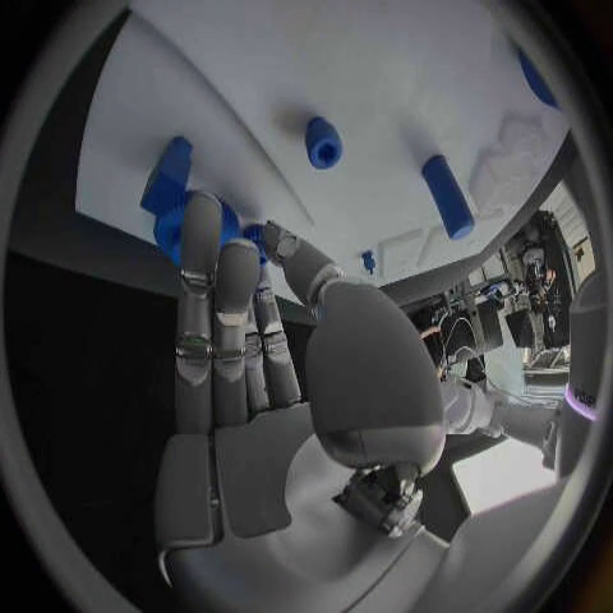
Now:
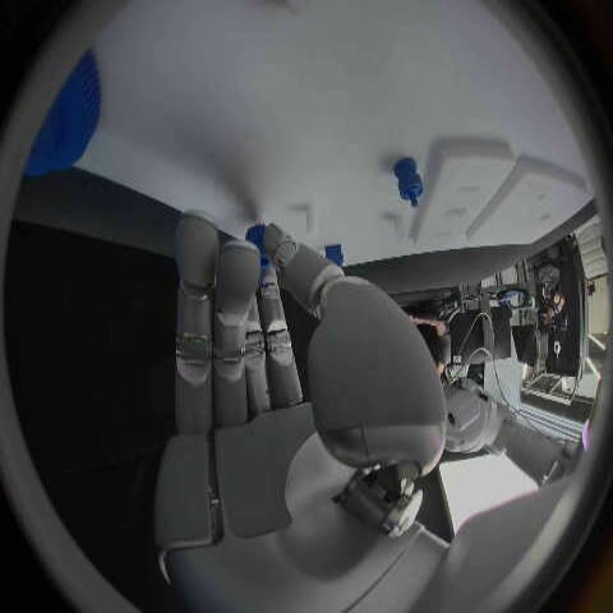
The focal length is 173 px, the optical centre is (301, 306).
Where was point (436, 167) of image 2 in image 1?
[382, 251]
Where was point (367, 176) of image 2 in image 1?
[348, 261]
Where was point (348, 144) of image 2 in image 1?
[338, 253]
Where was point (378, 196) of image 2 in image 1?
[355, 266]
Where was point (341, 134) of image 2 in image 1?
[336, 251]
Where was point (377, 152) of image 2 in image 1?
[352, 252]
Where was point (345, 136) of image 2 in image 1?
[337, 251]
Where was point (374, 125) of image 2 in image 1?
[350, 246]
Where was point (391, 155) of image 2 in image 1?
[359, 251]
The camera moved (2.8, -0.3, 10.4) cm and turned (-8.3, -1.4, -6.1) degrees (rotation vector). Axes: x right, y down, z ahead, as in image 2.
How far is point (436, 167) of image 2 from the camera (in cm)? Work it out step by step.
In image 1: (382, 251)
Lens distortion: too large to triangulate
Depth ≈ 6.8 cm
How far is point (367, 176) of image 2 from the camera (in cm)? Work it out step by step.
In image 1: (348, 261)
Lens distortion: too large to triangulate
Depth ≈ 8.9 cm
